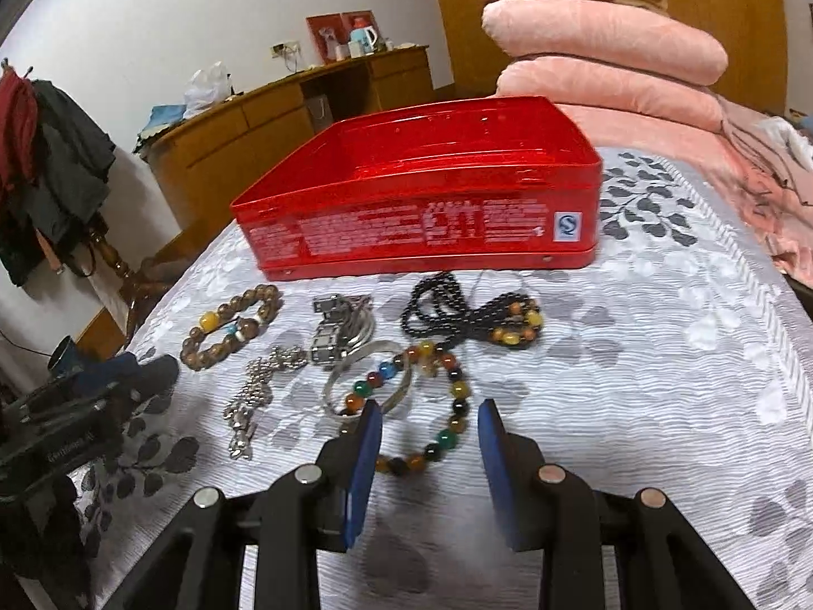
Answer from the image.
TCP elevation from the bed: 0.6 inches
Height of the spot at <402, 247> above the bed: 0.8 inches
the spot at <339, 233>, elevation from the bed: 1.3 inches
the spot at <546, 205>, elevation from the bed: 1.7 inches
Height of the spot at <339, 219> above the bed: 1.7 inches
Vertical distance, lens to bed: 5.3 inches
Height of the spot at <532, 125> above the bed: 1.3 inches
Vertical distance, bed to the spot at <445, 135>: 1.0 inches
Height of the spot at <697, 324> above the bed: 0.0 inches
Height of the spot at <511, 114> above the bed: 1.8 inches
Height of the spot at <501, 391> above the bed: 0.0 inches
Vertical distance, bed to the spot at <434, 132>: 1.2 inches
